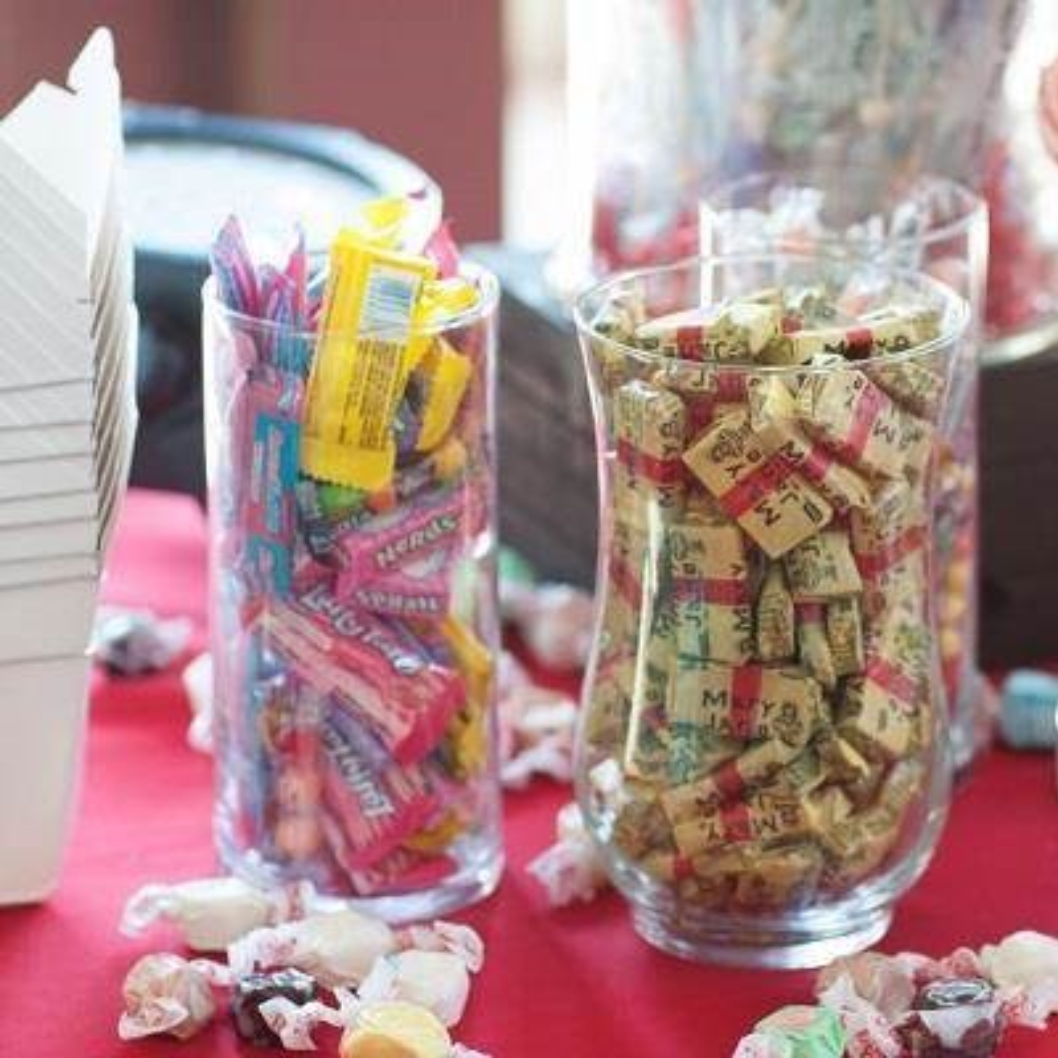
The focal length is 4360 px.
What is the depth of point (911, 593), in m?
1.455
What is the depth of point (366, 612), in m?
1.467
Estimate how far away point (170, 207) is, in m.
1.759
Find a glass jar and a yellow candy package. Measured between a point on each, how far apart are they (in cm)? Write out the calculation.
Glass jar: pixel (765, 599), depth ≈ 141.4 cm
Yellow candy package: pixel (363, 361), depth ≈ 143.1 cm
Difference in the image plane ≈ 15.3 cm
Depth difference = 143.1 - 141.4 = 1.7 cm
Distance = √(difference in the image plane² + depth difference²) = √(15.3² + 1.7²) = 15.4 cm
